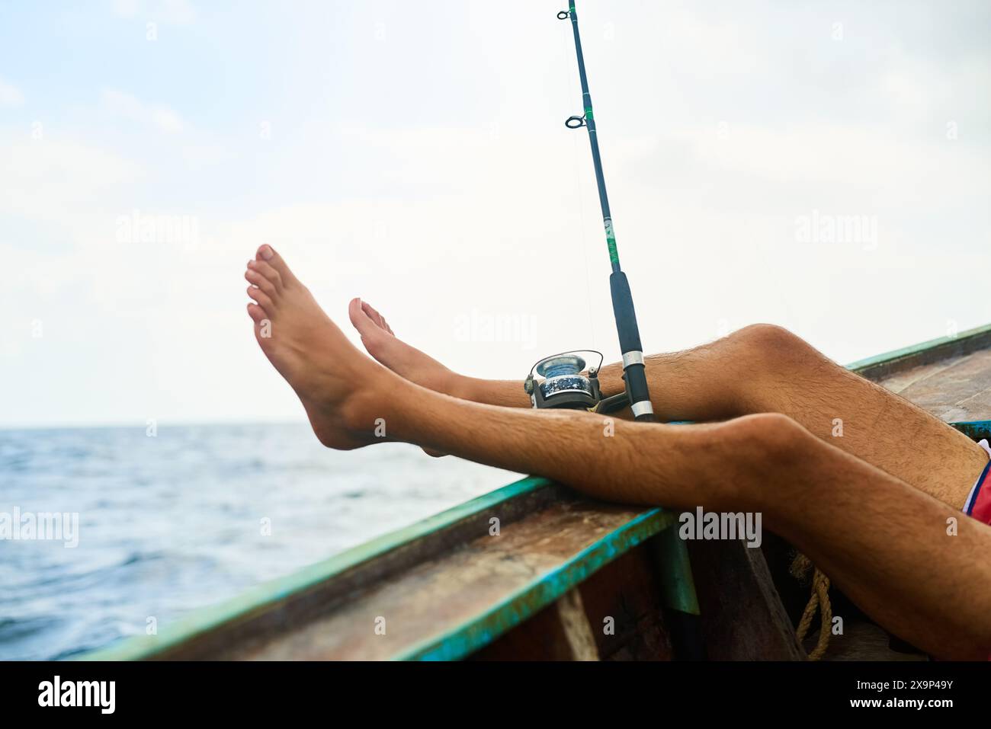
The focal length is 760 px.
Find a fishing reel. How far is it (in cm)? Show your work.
Position in the image: (571, 383)
Opposite edges: (527, 375), (626, 394)
Apparent size = sqrt((626 - 527)^2 + (394 - 375)^2) = 101 px
Actual size ≈ 13.0 cm
Distance from the camera = focal length * actual size / apparent size = 760 * 13.0 / 101 = 97.8 cm
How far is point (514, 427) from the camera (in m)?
0.778
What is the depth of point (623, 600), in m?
0.720
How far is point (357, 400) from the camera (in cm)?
88.1
